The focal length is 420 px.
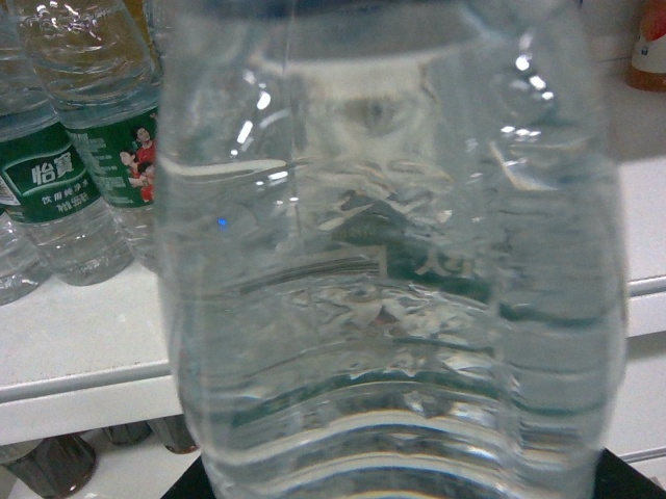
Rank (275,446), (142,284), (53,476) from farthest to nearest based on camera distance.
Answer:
(53,476) > (142,284) > (275,446)

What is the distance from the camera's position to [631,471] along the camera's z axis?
0.251 feet

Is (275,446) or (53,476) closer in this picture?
(275,446)

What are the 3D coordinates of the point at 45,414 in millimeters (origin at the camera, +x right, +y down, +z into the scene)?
(-183, 97, 255)

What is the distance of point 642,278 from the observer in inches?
10.45

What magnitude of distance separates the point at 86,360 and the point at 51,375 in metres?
0.02

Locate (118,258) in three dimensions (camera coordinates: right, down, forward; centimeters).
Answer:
(-16.6, 0.0, 30.9)

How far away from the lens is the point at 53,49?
201 millimetres

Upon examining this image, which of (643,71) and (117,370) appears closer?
(117,370)

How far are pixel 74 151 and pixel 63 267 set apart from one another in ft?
0.31

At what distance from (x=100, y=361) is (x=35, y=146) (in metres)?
0.14

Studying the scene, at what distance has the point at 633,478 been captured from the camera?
75 millimetres

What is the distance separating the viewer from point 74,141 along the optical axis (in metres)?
0.25

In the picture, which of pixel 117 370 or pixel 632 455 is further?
pixel 632 455

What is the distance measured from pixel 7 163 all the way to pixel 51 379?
0.435ft

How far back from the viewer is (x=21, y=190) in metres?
0.25

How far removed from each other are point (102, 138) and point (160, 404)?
0.537 ft

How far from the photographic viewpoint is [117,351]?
0.27 meters

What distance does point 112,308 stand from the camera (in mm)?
300

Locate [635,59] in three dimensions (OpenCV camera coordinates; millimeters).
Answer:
(352, -238, 493)

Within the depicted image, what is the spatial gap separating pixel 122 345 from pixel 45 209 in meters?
0.10

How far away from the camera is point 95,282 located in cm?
31.7

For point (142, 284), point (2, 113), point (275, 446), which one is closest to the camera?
point (275, 446)
